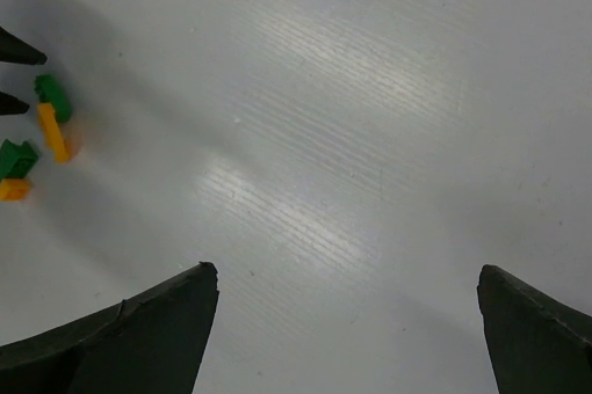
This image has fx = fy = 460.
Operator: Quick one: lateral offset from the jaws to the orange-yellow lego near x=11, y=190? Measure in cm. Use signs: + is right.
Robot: -26.8
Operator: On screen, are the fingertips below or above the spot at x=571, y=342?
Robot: above
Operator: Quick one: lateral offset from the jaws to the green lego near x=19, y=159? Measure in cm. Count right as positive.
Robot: -25.8
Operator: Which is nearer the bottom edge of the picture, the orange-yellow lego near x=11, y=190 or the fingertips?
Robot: the fingertips
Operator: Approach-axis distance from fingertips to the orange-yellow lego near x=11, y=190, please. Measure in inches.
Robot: 6.1
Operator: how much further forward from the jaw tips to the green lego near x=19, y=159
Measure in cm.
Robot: 17.1
